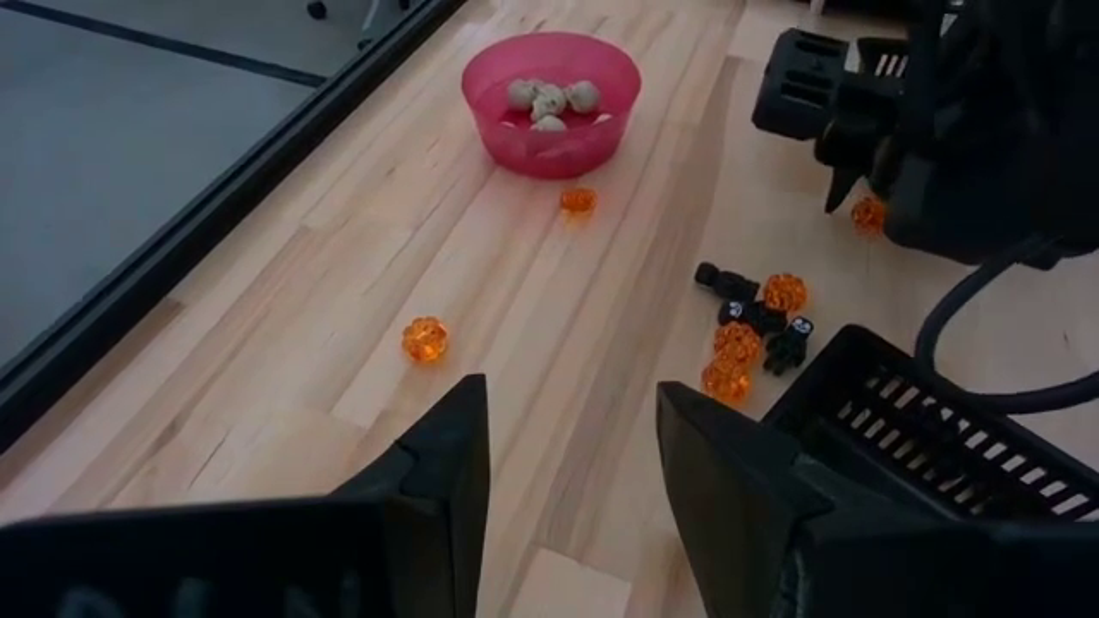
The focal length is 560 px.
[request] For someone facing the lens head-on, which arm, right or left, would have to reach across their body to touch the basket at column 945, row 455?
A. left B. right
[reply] B
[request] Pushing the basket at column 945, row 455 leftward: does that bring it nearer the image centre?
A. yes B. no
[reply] A
